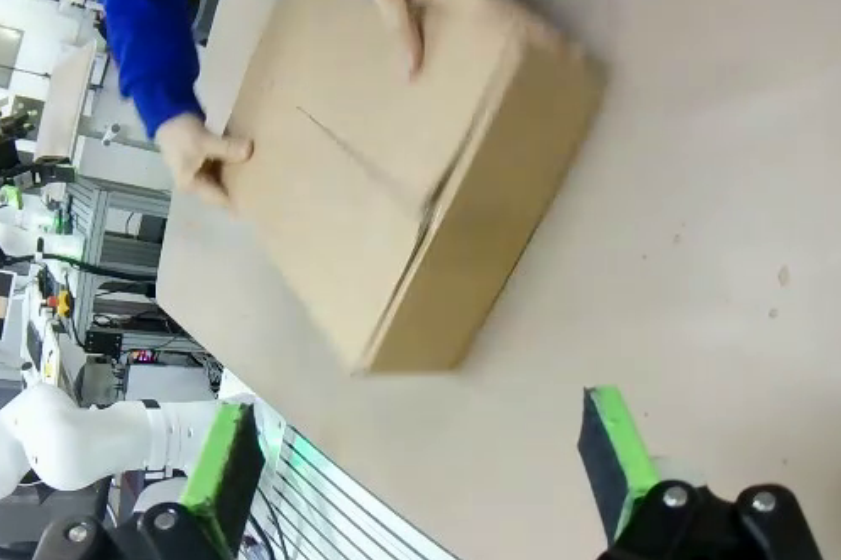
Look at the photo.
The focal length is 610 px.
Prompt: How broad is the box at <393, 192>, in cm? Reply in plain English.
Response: Side to side, the width of the box at <393, 192> is about 25.2 centimeters.

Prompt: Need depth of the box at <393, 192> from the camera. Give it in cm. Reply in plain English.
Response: The range from the camera to the box at <393, 192> is 42.5 centimeters.

